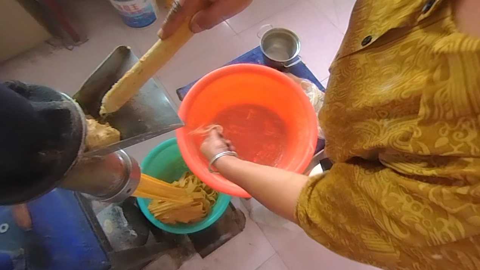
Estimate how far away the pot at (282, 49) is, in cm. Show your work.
Edges: (280, 27), (280, 70)
Actual size ≈ 17.9 cm
Apparent size = 70 - 27 = 43 px
Focal length ≈ 240 px
Depth = focal length * actual size / apparent size = 240 * 17.9 / 43 = 99.9 cm
